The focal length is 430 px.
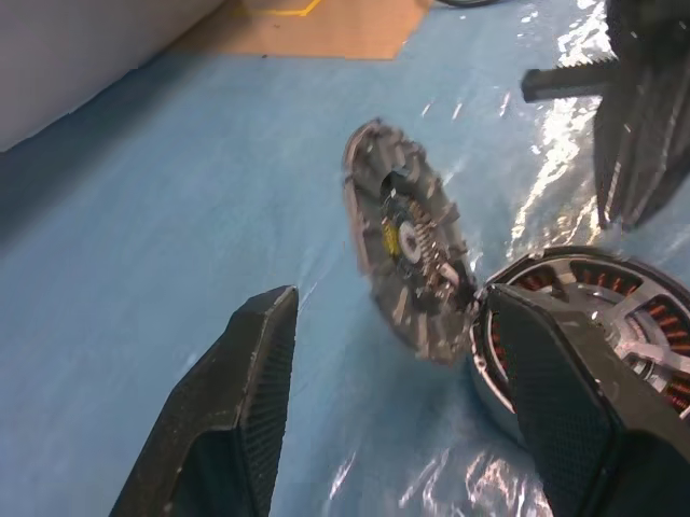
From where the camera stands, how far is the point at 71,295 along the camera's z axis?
29.0 centimetres

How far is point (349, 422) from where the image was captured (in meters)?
0.198

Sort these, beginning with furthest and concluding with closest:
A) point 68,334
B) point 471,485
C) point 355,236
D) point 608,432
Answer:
1. point 68,334
2. point 471,485
3. point 355,236
4. point 608,432

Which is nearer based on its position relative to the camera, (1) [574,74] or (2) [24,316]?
(1) [574,74]

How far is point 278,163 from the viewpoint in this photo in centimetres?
33.5

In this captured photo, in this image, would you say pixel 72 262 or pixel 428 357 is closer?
pixel 428 357

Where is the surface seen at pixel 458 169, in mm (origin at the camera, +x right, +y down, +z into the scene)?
(77, -64, 294)

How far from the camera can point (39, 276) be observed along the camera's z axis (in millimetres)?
309

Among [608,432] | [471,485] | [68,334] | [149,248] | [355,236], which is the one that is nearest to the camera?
[608,432]

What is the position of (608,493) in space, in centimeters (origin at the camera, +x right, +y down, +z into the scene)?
(3.9, 3.5, 6.3)

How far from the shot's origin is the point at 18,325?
28.1 cm

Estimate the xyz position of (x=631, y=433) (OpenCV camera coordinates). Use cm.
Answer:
(3.9, 2.4, 5.8)

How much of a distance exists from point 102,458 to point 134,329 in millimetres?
75

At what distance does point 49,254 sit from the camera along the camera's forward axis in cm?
32.3

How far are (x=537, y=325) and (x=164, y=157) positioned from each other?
0.370 meters

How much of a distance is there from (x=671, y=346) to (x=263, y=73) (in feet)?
1.361

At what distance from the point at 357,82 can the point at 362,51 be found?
0.060 metres

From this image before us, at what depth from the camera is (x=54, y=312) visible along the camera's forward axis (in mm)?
282

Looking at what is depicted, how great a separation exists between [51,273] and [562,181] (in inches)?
14.19

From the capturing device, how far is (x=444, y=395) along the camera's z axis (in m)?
0.197

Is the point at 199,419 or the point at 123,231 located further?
the point at 123,231

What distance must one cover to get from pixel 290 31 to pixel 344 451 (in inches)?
18.44

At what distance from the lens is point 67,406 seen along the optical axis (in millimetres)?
234
